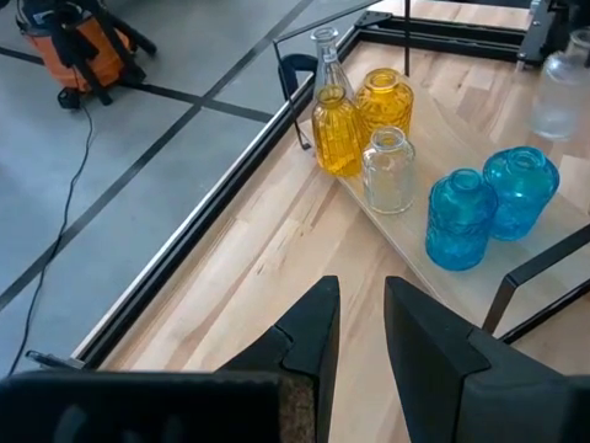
3D distance between pixel 21,164 and pixel 397,202: 243cm
pixel 395,409 range from camera: 38cm
spatial distance pixel 482,55 to pixel 445,373: 77cm
pixel 96,27 distance from viewpoint: 225cm
which farther pixel 21,164 vs pixel 397,202: pixel 21,164
